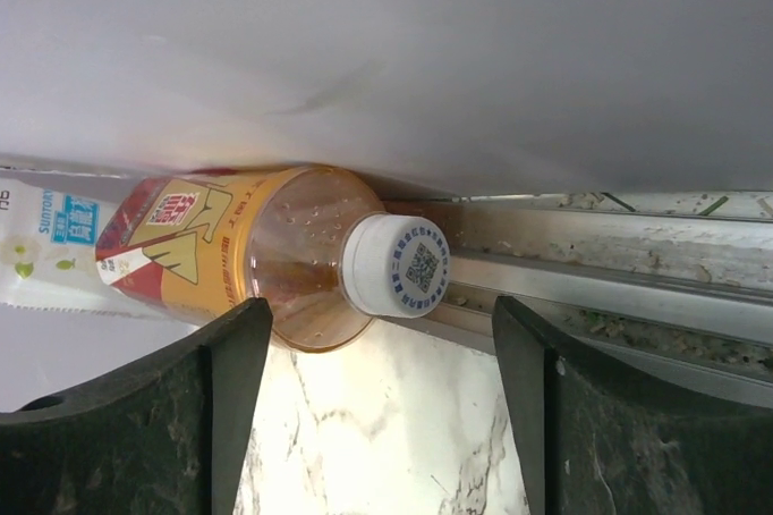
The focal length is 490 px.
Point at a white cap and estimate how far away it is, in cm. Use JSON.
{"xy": [396, 260], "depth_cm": 13.1}
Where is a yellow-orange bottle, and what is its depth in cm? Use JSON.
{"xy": [286, 236], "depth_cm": 14.7}
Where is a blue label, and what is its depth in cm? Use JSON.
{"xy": [75, 219], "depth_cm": 24.0}
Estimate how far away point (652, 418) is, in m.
0.058
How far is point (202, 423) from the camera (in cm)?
9.8
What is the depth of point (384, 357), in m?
0.187
